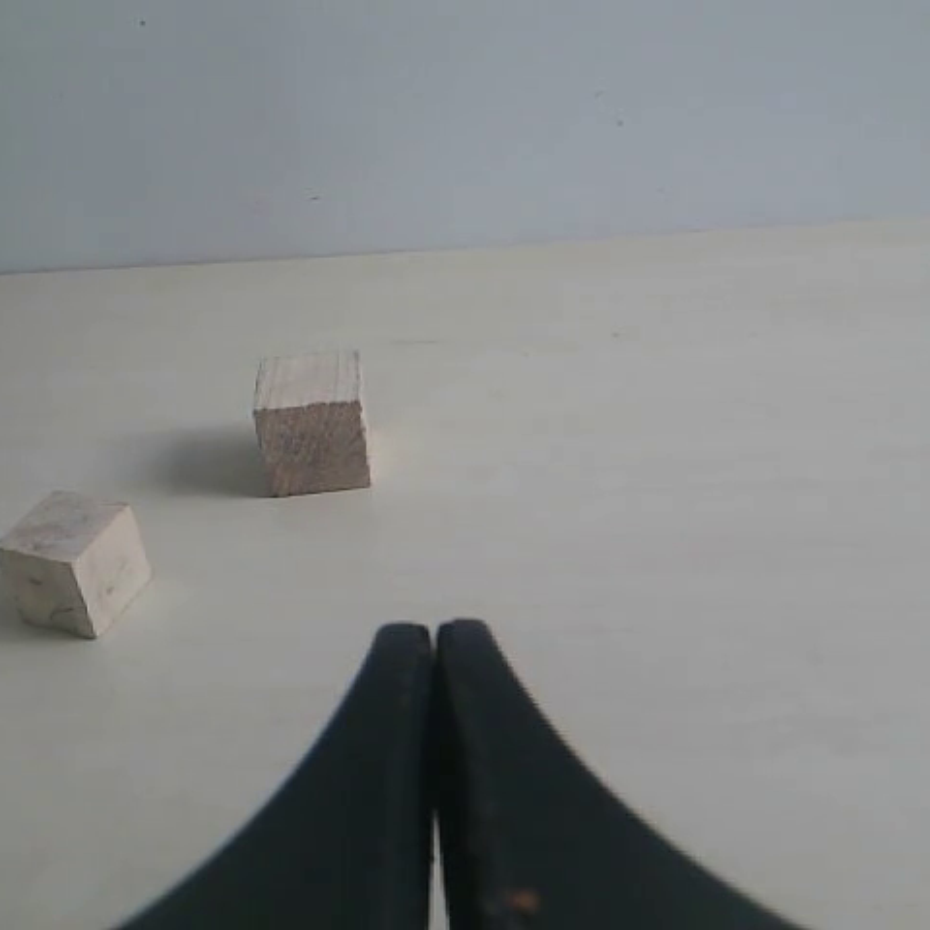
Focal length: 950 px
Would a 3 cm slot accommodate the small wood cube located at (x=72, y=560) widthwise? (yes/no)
no

